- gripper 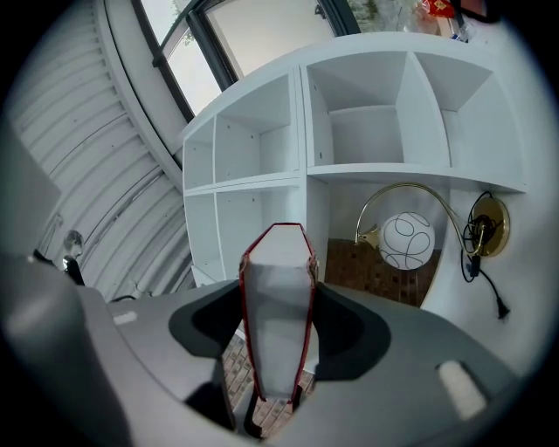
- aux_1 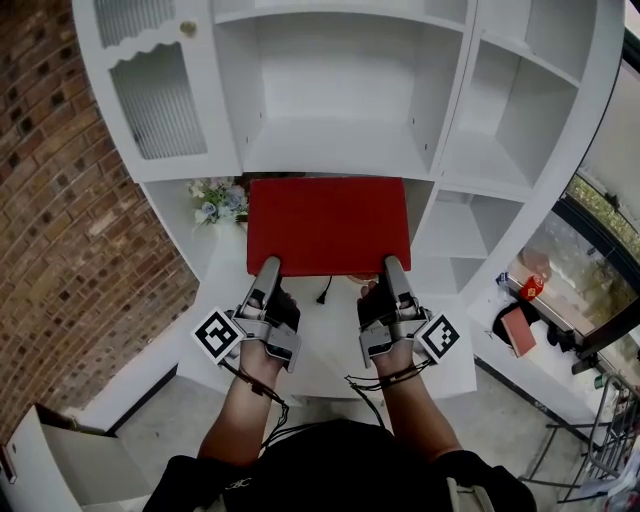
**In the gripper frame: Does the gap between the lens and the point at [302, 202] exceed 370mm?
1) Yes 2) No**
2) No

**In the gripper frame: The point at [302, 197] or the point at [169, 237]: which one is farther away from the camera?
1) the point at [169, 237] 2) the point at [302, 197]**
1) the point at [169, 237]

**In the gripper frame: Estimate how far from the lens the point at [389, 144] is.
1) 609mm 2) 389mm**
2) 389mm

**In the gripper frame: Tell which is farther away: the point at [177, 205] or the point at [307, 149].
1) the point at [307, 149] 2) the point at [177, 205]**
2) the point at [177, 205]

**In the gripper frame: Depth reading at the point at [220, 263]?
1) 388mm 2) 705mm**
2) 705mm

